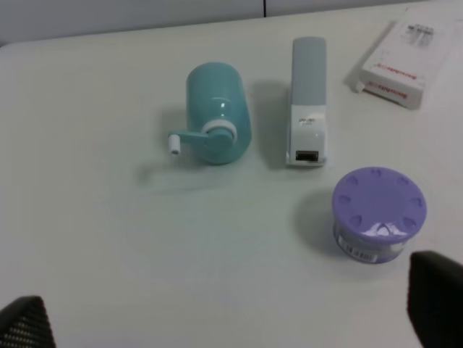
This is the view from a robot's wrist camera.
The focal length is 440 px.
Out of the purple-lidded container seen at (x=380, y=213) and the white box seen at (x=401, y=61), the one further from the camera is the white box.
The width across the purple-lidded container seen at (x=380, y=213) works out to 7.4 centimeters.
